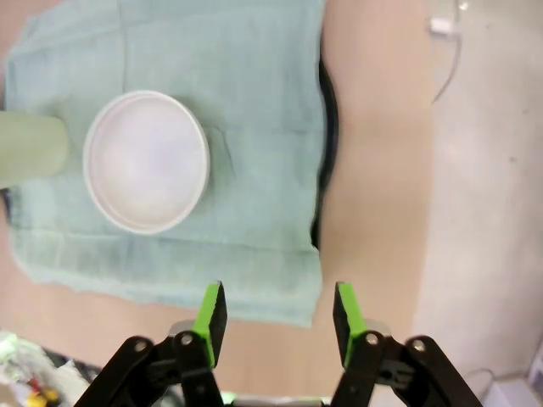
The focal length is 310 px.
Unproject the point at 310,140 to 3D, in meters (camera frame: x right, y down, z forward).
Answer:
(0.029, -0.058, 0.250)

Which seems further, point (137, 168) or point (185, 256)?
point (185, 256)

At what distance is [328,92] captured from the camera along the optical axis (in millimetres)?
220

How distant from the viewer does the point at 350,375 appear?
84 millimetres

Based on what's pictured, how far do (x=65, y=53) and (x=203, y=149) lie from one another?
0.730 ft

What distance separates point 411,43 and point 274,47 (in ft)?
0.405

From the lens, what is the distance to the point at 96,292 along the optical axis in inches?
12.78

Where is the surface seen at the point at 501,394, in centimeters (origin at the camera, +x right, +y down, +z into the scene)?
(124.8, 101.6, 113.9)

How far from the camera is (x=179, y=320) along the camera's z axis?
0.315m

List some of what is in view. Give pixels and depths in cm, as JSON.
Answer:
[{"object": "white bowl", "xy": [145, 161], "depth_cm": 26.1}]

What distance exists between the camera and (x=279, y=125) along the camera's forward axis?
0.834ft

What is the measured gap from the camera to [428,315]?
1219 mm

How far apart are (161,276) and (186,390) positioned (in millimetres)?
225

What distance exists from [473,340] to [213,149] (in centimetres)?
158.8

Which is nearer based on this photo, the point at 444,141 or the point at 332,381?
the point at 332,381

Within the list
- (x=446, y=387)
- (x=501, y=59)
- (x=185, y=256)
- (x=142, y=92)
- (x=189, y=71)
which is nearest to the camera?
(x=446, y=387)

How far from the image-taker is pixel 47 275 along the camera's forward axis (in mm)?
315

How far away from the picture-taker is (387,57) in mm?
236
